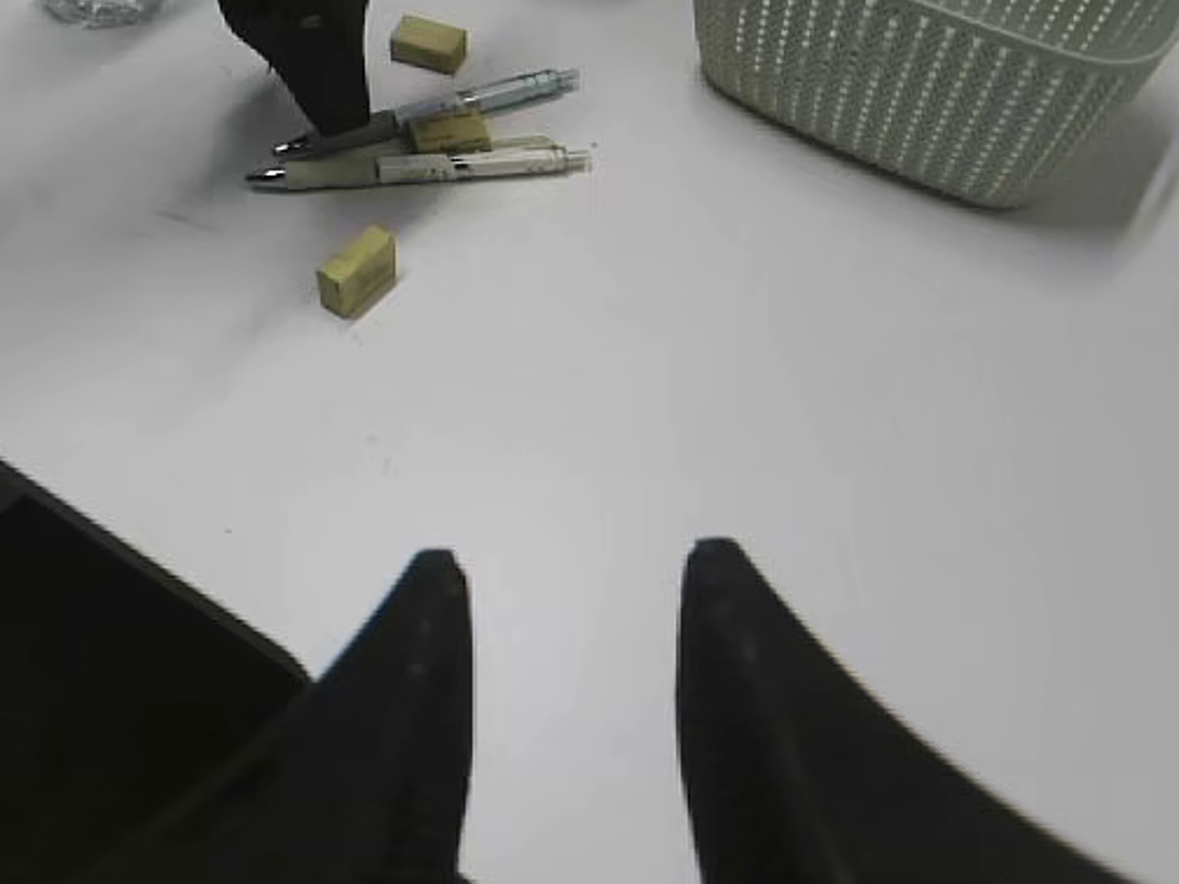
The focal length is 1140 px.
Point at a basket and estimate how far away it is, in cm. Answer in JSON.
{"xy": [948, 29], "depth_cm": 44.5}
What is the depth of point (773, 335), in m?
0.453
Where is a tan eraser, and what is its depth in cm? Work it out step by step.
Position in the image: (424, 43)
Endpoints: (392, 35), (464, 53)
Size in the image = √((464 − 392)² + (53 − 35)²) = 74 px
True size ≈ 3.5 cm
Depth = focal length × true size / size in the image = 1140 × 3.5 / 74 = 53.9 cm
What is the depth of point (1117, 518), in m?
0.410
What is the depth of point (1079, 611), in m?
0.386
